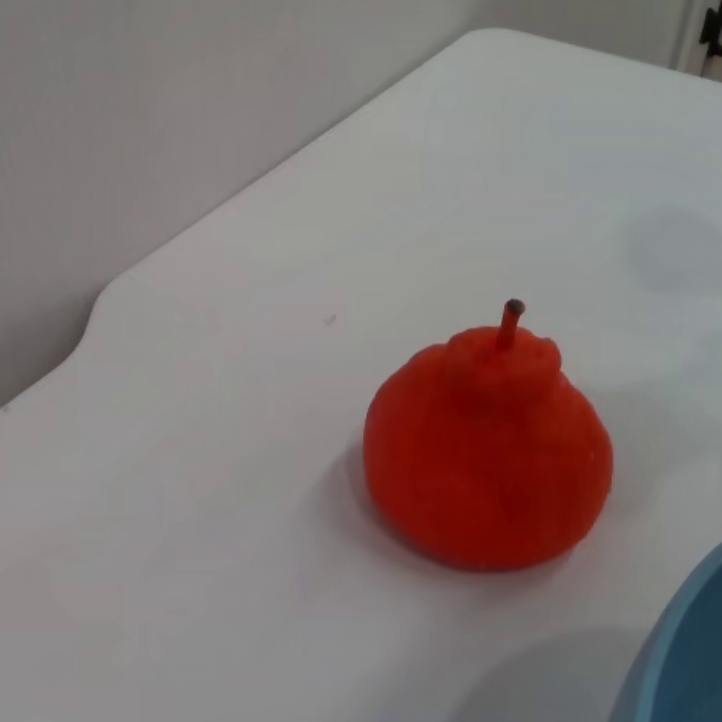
What gripper opening do I need for the orange-red stemmed fruit at <488, 452>, in metres? -> 0.080
Out of the orange-red stemmed fruit at <488, 452> and the desk at <190, 500>, which is closer in? -> orange-red stemmed fruit
